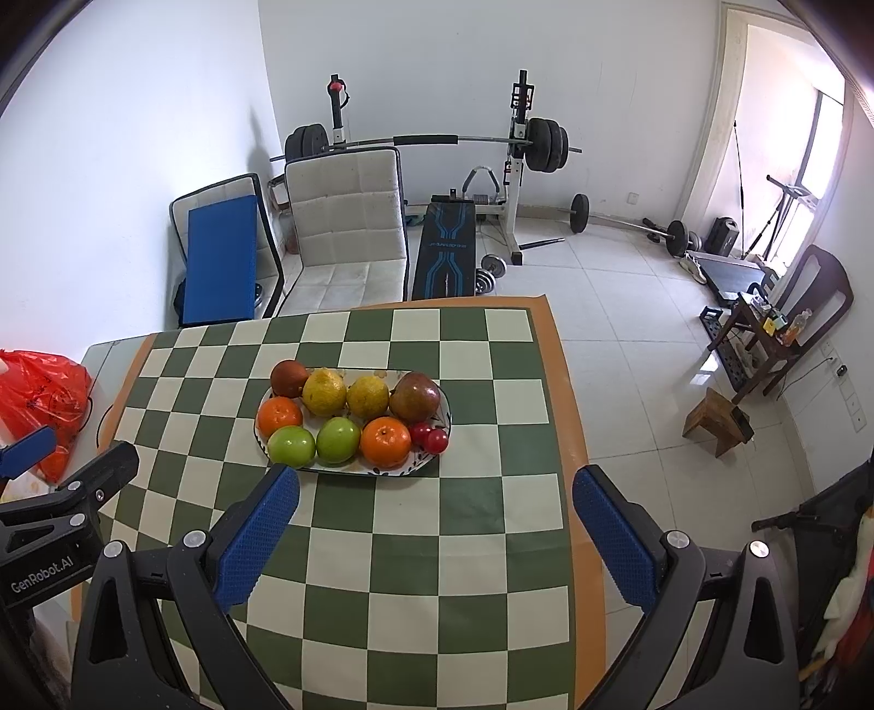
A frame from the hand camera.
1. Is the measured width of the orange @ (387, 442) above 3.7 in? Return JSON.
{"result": false}
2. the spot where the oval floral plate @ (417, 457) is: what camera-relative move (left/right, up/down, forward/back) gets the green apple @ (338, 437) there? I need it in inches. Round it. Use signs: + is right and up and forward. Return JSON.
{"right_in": 4, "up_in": -1, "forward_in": 1}
